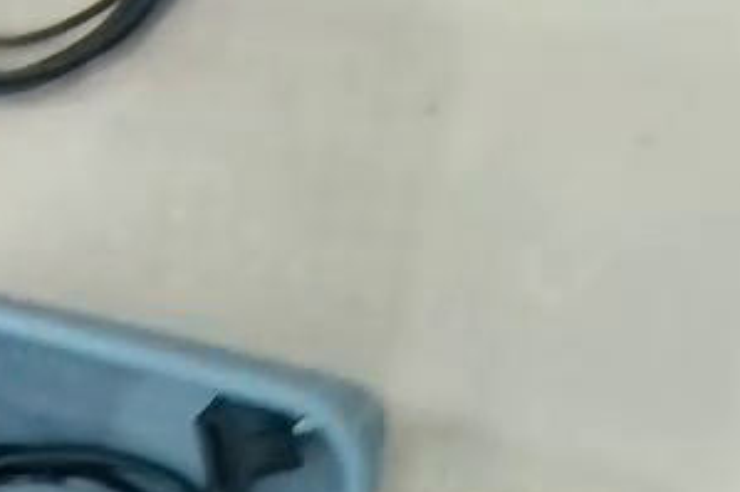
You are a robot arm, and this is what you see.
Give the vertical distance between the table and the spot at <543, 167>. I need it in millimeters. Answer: roughly 0 millimeters
